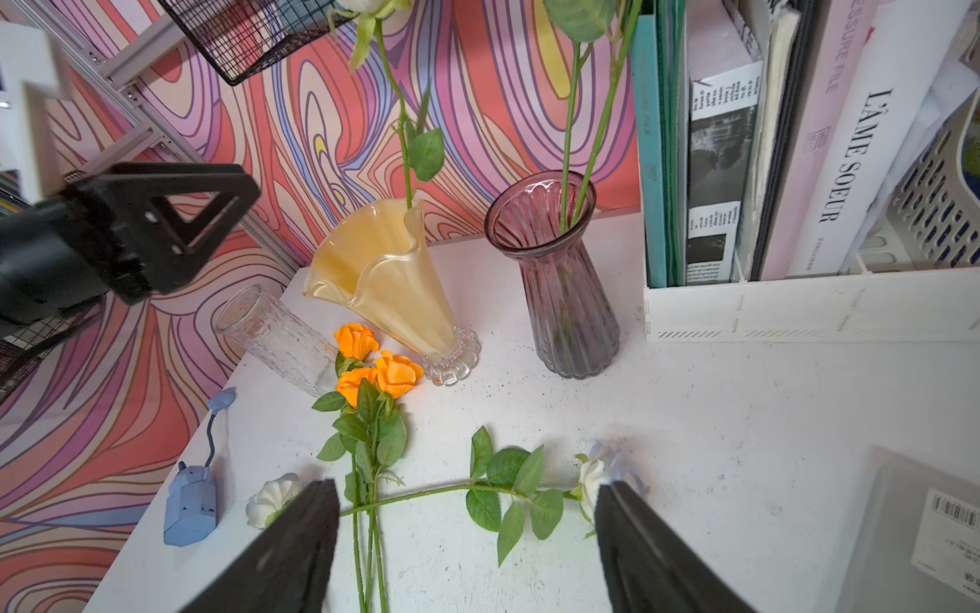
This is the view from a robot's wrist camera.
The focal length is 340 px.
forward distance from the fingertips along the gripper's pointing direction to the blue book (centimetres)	19.4
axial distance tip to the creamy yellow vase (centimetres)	24.4
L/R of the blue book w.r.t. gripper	right
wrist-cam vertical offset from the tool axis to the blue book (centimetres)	up 11.8
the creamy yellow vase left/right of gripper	left
